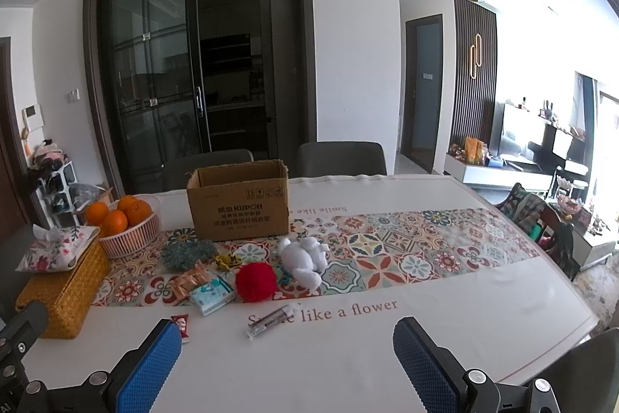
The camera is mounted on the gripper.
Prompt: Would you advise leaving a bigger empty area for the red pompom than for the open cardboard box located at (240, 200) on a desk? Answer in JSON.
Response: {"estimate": "no"}

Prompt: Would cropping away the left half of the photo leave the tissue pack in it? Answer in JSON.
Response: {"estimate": "no"}

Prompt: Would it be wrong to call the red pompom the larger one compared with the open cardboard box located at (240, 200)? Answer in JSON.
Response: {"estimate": "yes"}

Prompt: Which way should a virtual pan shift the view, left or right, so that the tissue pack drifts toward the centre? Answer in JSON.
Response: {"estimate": "left"}

